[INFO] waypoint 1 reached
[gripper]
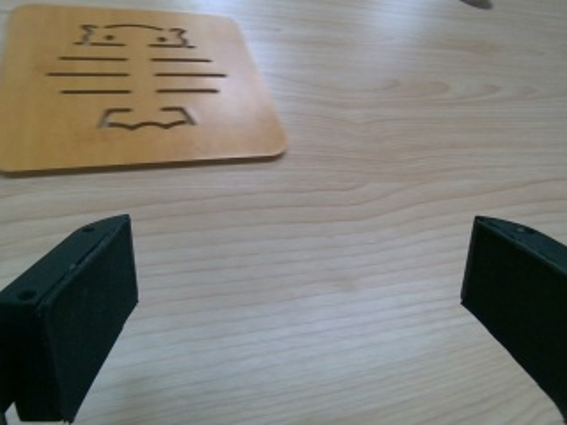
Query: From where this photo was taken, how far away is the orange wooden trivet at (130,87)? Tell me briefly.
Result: 20.3 centimeters, roughly.
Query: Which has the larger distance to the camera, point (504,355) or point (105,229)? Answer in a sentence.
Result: Point (504,355) lies farther out.
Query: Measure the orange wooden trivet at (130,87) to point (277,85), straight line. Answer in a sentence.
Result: That's roughly 8.8 centimeters.
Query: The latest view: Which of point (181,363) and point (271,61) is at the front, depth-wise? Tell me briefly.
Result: Closer: point (181,363)
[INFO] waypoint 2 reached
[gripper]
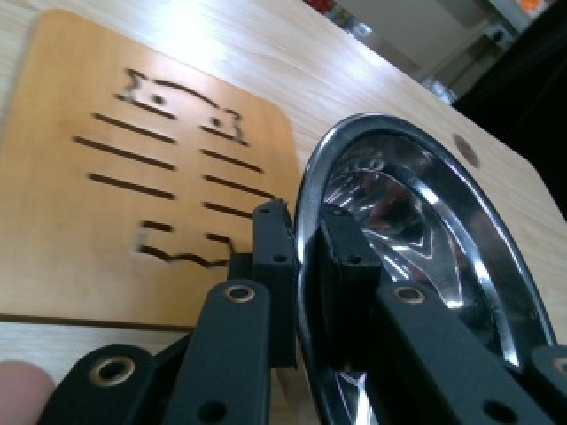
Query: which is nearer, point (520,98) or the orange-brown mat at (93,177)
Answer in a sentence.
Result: The orange-brown mat at (93,177) is the nearer one.
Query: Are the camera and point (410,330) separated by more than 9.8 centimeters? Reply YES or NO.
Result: NO
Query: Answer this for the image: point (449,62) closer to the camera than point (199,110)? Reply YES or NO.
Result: NO
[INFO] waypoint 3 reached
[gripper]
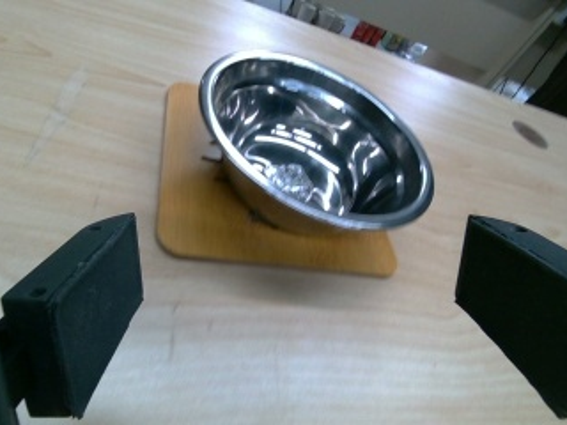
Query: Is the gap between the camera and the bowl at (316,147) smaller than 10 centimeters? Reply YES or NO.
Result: NO
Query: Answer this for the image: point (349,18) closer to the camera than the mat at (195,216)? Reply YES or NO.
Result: NO
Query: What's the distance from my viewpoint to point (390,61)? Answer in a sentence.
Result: I'd say 46.0 centimeters.
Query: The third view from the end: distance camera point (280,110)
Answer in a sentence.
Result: It's roughly 22.5 centimeters from the lens.
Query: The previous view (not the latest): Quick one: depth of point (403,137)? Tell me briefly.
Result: Looks like 17.4 centimeters.
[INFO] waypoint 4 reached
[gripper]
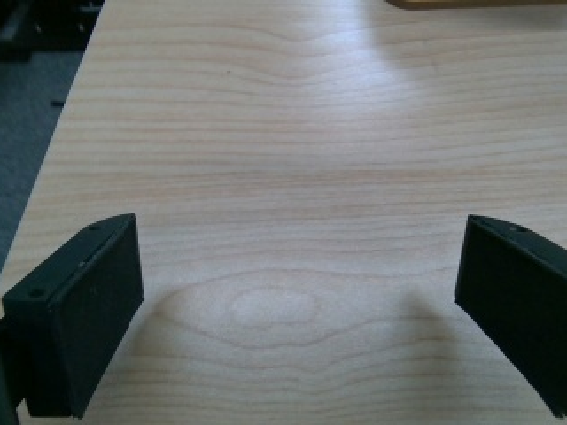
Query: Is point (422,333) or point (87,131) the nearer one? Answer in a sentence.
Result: That's point (422,333).
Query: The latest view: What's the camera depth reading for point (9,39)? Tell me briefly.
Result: 120.9 centimeters, roughly.
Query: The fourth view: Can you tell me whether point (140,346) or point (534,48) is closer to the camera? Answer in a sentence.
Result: That would be point (140,346).
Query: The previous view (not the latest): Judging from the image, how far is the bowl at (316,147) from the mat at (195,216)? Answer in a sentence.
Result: That's roughly 10.3 centimeters.
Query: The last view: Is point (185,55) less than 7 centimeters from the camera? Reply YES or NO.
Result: NO
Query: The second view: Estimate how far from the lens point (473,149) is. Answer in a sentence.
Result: It's about 47.5 centimeters away.
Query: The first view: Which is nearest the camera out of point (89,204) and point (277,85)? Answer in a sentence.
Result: Point (89,204) is closer to the camera.
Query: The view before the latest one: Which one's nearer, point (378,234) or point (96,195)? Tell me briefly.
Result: Should be point (96,195).
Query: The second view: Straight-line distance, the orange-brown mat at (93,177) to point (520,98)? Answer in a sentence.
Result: They're about 146.0 centimeters apart.
